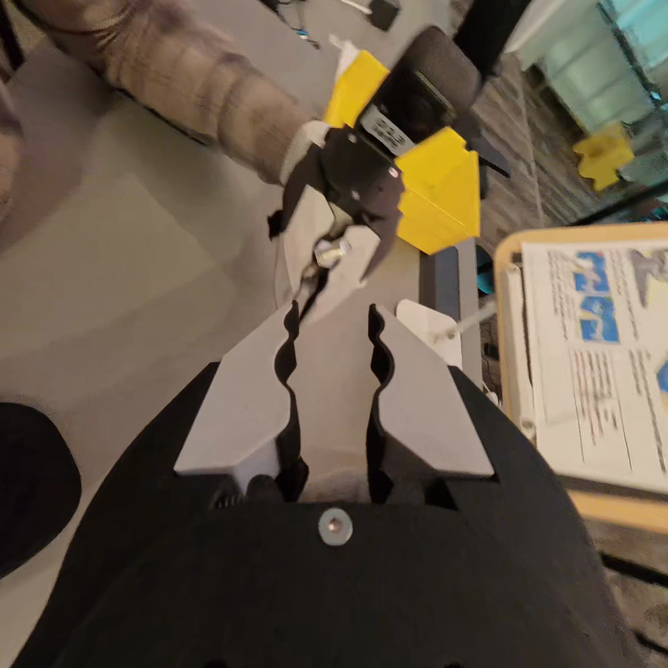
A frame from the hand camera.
> Distance of pixel (616,444) from camera < 50 centimeters? Answer yes or no.
Yes.
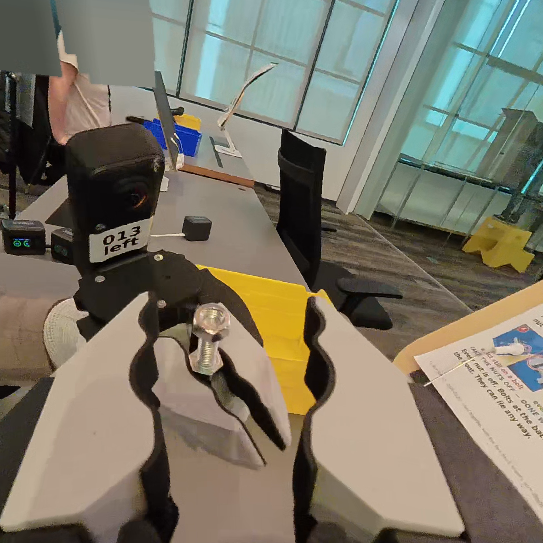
> Distance of pixel (210,139) from camera < 200 centimeters? Answer yes or no.
No.
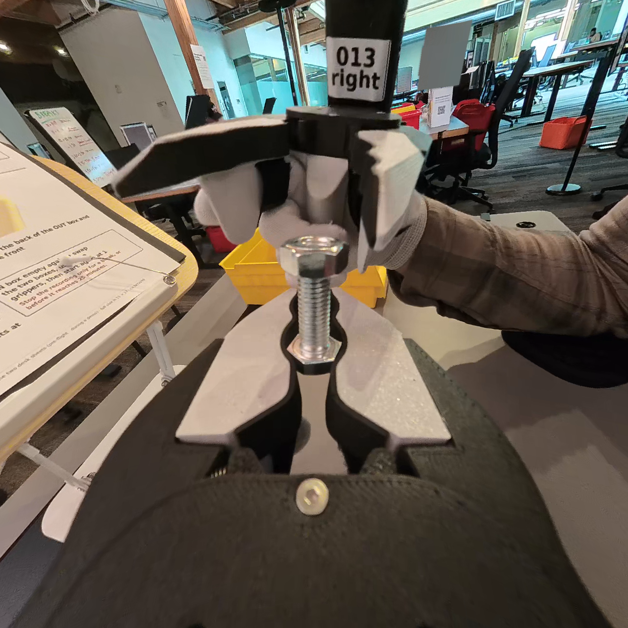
> Distance of pixel (577,448) from camera < 50 centimeters? Answer yes or no.
Yes.
